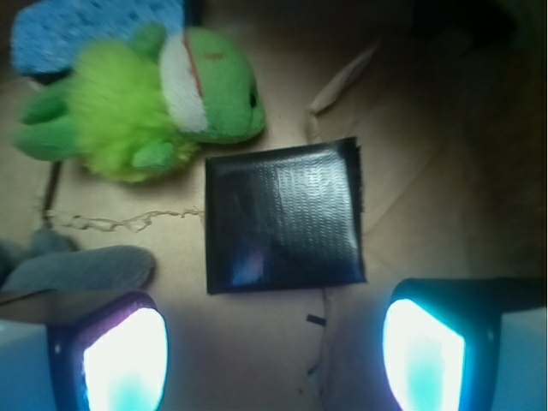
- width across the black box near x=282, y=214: 45mm
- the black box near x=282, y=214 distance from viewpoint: 80mm
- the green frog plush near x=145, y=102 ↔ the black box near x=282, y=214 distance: 52mm
